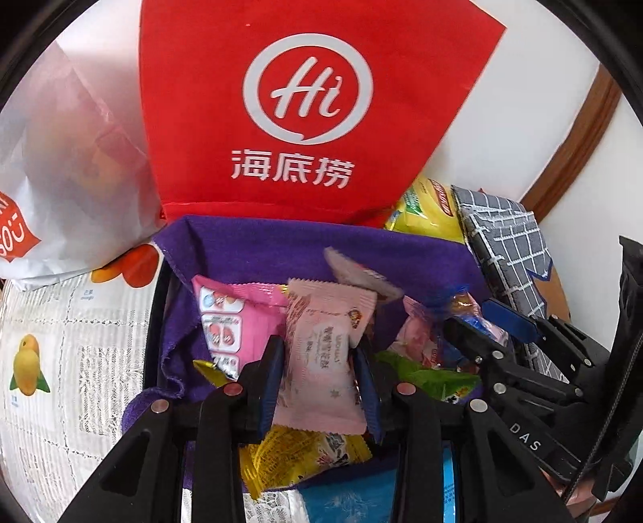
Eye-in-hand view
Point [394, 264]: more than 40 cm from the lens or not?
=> No.
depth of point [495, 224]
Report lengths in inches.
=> Approximately 12.2 in.
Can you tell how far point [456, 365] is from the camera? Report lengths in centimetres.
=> Approximately 15.7 cm.
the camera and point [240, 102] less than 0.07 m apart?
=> No.
